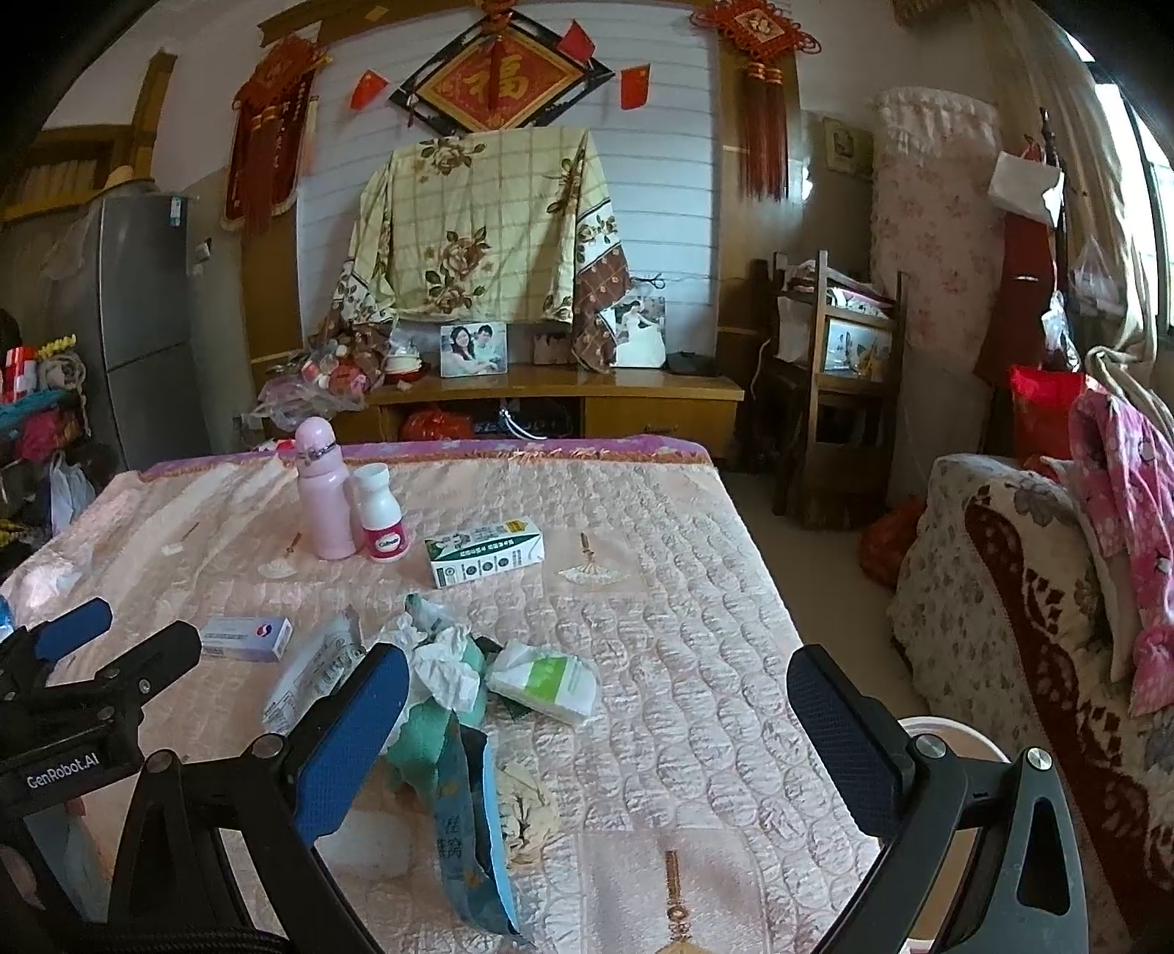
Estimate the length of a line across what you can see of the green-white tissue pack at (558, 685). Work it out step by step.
Real size ≈ 8.1 cm
Endpoints: (493, 659), (598, 701)
Size in the image = √((598 − 493)² + (701 − 659)²) = 113 px
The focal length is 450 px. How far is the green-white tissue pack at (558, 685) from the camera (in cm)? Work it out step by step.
Depth = focal length × real size ÷ size in the image = 450 × 8.1 ÷ 113 = 32.3 cm
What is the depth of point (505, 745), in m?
0.289
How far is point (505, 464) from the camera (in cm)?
73.1
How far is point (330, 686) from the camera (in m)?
0.237
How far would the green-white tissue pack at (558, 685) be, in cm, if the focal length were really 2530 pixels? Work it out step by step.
Depth = focal length × real size ÷ size in the image = 2530 × 8.1 ÷ 113 = 181.4 cm
